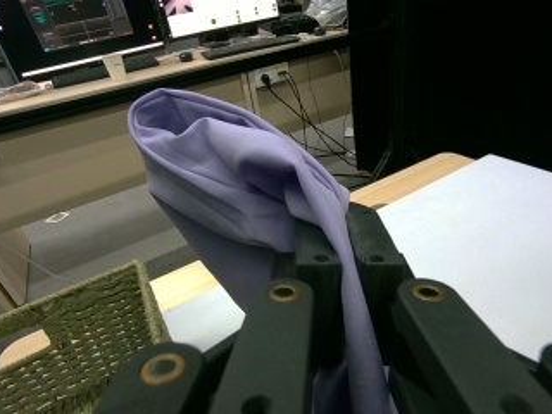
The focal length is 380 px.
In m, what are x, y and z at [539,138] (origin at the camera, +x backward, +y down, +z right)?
(-1.050, -0.202, 0.778)

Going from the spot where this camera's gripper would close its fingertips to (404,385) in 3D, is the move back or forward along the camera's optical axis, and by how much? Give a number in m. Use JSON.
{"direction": "back", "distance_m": 0.043}

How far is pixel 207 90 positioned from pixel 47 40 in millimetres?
675

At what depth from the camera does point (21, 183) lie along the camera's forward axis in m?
1.437

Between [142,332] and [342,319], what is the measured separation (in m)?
0.346

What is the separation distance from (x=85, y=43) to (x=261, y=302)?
6.338ft

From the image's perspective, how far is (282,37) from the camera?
5.921ft

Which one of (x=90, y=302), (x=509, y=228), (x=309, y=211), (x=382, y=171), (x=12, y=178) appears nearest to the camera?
(x=309, y=211)

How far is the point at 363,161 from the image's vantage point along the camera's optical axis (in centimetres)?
171.5

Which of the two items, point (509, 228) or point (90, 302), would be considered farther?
point (509, 228)

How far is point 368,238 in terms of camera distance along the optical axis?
0.299 ft

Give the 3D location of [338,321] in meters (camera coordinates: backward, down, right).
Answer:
(-0.081, 0.025, 0.014)

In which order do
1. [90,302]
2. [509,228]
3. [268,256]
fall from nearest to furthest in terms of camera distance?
[268,256], [90,302], [509,228]

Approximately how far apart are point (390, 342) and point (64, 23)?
6.343 feet

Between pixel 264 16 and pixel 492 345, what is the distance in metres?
2.226

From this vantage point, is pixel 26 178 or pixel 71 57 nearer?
pixel 26 178

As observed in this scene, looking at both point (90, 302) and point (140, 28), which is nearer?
point (90, 302)

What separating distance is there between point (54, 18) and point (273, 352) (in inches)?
76.13

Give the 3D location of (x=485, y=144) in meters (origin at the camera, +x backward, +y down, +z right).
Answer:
(-1.231, -0.216, 0.718)

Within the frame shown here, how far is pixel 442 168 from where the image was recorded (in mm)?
690

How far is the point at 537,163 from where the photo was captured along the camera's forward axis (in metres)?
1.079

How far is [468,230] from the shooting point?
0.490m

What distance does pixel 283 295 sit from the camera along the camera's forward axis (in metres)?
0.074

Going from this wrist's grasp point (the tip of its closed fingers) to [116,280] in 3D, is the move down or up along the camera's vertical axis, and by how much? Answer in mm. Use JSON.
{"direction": "down", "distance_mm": 59}

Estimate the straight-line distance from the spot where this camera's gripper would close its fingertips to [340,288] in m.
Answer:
0.032

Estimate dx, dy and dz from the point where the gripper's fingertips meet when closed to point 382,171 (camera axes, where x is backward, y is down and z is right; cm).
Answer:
(-152.7, -16.5, 45.6)

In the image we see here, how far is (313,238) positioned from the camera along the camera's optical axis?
91 millimetres
